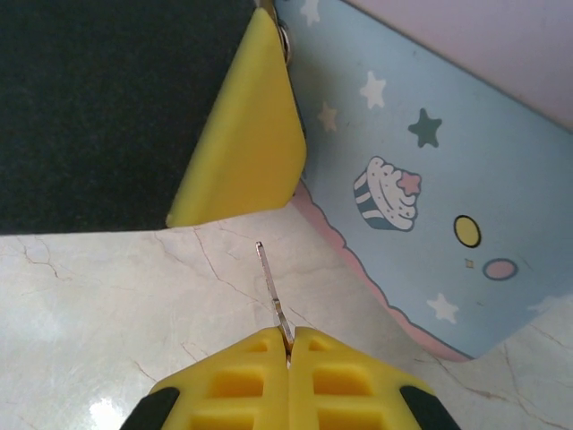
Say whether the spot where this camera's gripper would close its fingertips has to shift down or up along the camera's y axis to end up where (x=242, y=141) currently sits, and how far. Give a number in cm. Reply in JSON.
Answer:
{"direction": "up", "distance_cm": 4.7}

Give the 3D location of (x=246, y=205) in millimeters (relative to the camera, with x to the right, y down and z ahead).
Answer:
(-7, -2, 66)

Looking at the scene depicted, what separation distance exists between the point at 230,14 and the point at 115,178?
0.090ft

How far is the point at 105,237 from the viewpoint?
7.28 inches

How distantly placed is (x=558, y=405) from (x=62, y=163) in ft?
0.510

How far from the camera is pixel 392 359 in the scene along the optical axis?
0.432 feet

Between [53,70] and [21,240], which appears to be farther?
[21,240]

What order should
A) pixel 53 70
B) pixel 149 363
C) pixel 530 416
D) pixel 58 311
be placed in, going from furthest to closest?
1. pixel 58 311
2. pixel 149 363
3. pixel 530 416
4. pixel 53 70

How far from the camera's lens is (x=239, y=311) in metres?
0.152

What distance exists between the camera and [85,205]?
4.4cm

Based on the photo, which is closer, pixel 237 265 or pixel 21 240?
pixel 237 265

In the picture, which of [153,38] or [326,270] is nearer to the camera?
[153,38]

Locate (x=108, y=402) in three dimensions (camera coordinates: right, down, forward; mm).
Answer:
(-72, 77, 144)

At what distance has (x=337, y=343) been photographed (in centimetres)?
8.1

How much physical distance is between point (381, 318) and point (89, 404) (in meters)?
0.126

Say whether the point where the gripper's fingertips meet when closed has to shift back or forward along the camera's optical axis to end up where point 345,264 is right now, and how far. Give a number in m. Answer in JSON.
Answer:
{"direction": "forward", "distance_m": 0.060}

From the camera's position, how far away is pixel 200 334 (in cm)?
15.0

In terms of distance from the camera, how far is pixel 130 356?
152mm

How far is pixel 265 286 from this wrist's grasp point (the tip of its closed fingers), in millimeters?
63

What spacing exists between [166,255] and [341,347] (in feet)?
0.385

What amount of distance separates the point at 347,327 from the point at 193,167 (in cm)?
11.0

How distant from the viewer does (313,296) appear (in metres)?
0.149

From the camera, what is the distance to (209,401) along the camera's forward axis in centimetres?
6.0

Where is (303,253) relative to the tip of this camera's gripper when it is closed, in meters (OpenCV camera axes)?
(0.008, -0.018, 0.066)

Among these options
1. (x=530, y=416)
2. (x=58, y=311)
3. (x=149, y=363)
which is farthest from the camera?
(x=58, y=311)

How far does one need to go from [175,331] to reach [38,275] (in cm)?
8.8

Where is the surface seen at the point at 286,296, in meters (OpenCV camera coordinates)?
(0.002, 0.034, 0.151)
